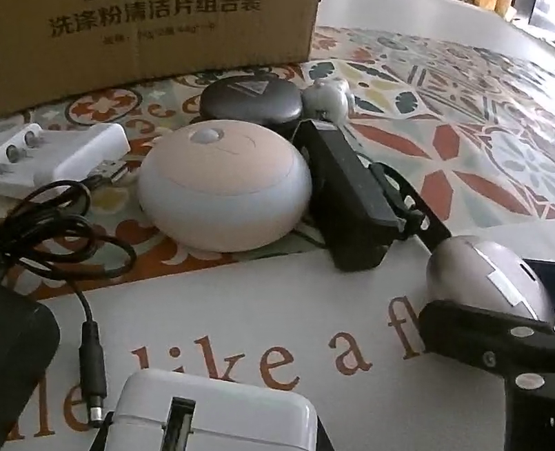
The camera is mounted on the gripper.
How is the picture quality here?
Somewhat soft and grainy, with muted light.
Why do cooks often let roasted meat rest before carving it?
So it keeps more of its juices.
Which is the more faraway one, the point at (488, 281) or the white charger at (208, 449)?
The point at (488, 281)
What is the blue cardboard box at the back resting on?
The box is brown; it's on a patterned surface.
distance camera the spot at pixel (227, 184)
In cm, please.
15.3 cm
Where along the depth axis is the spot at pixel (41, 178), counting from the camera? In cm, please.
15.2 cm
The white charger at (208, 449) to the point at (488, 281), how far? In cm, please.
11.2 cm
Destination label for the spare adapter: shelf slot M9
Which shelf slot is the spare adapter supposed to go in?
The spare adapter should go in shelf slot M9.
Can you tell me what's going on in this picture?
A cluttered table with a colorful floral pattern holds a rounded pale pink and white object, black cables, small electronic-looking items and a cardboard box with Chinese writing.
